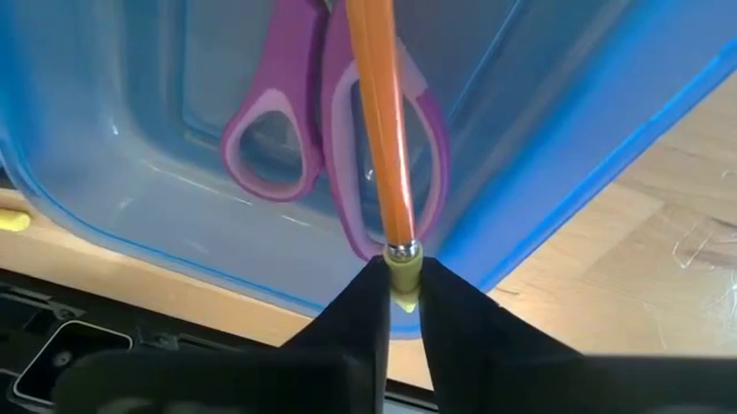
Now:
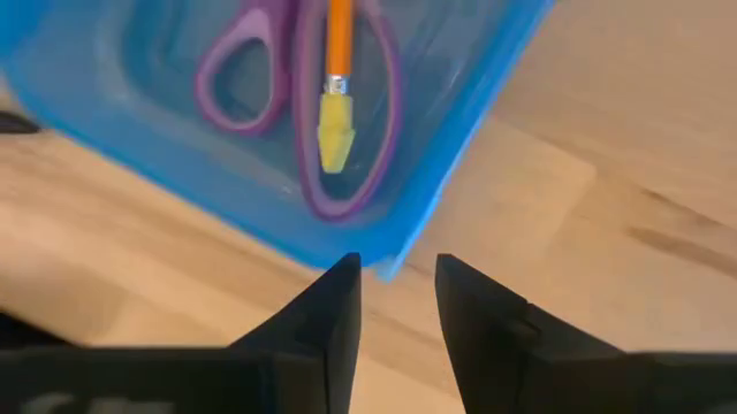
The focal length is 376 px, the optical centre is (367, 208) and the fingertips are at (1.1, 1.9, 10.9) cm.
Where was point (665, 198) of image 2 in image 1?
[734, 226]
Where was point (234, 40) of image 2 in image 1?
[256, 114]
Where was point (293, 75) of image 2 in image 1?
[324, 147]
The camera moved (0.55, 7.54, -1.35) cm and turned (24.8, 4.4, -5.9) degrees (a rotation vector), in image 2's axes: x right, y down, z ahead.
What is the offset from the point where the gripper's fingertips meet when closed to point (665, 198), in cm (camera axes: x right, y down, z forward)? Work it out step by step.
Match in image 1: (734, 226)
Lens distortion: small
With the camera's turn undone = (734, 226) rotated by (-24.8, -4.4, 5.9) degrees = (716, 437)
Disparity in y = 437 - 198 = 239 px
Pixels from centre = 437 - 208 = 229 px
Depth = (focal length × move down - pixels from centre × move ahead) / disparity = (376 × 7.54 - 229 × (-1.35)) / 239 = (2835.04 - (-309.15)) / 239 = 3144.19 / 239 = 13.2 cm
Right of the camera = (x - centre x) × depth / focal length = (665 - 367) × 13.2 / 376 = 10.5 cm
Down from the camera = (y - centre y) × depth / focal length = (198 - 208) × 13.2 / 376 = -0.4 cm
Offset = (right, down, depth) - fingertips = (10.5, -0.4, 13.2) - (1.1, 1.9, 10.9) = (9.4, -2.3, 2.3) cm
Between the fingers? no
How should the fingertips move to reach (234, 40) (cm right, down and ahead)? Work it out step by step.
Match in image 1: (256, 114)
Lens distortion: small
With the camera's turn undone = (256, 114) rotated by (-24.8, -4.4, 5.9) degrees = (228, 266)
Disparity in y = 266 - 40 = 226 px
Pixels from centre = 266 - 208 = 58 px
Depth = (focal length × move down - pixels from centre × move ahead) / disparity = (376 × 7.54 - 58 × (-1.35)) / 226 = (2835.04 - (-78.3)) / 226 = 2913.34 / 226 = 12.9 cm
Right of the camera = (x - centre x) × depth / focal length = (234 - 367) × 12.9 / 376 = -4.6 cm
Down from the camera = (y - centre y) × depth / focal length = (40 - 208) × 12.9 / 376 = -5.8 cm
Offset = (right, down, depth) - fingertips = (-4.6, -5.8, 12.9) - (1.1, 1.9, 10.9) = (-5.7, -7.7, 2.0) cm
Between the fingers? no
